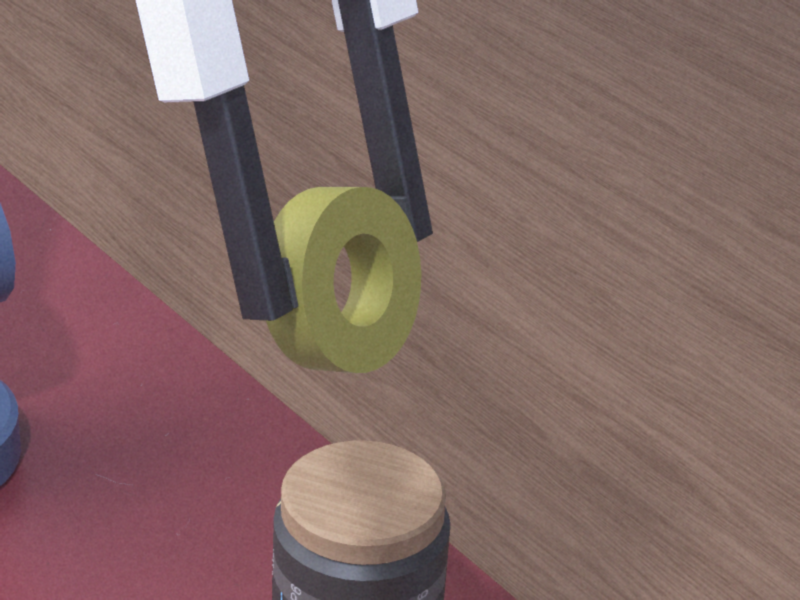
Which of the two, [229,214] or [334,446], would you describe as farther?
[334,446]

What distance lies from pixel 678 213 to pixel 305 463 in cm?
178.7

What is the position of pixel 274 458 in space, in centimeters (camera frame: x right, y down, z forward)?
(-7.3, 9.3, 114.7)

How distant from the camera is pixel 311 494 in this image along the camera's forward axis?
915 mm

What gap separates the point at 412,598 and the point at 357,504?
0.051m

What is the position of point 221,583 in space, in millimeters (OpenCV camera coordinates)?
(-96, 152, 1054)

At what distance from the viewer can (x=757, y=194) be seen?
8.905ft

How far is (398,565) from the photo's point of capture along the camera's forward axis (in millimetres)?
902

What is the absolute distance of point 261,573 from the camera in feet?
3.487

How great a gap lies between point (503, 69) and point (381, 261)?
7.657 ft

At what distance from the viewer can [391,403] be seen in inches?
89.20

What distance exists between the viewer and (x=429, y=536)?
0.907 meters

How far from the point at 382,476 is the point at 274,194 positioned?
1.738m

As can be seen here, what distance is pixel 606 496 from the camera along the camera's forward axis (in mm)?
2145

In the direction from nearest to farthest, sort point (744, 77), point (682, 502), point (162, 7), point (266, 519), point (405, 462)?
point (162, 7) < point (405, 462) < point (266, 519) < point (682, 502) < point (744, 77)

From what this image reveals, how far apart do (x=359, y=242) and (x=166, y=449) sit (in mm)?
489

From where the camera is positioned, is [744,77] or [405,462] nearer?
[405,462]

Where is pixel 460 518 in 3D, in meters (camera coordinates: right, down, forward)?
(0.065, 0.234, 2.100)

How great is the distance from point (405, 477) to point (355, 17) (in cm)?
30.9

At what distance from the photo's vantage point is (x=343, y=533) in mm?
893

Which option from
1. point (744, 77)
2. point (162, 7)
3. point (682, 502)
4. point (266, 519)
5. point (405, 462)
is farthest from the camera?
point (744, 77)

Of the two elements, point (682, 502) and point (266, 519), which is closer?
point (266, 519)

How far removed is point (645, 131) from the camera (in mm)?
2850
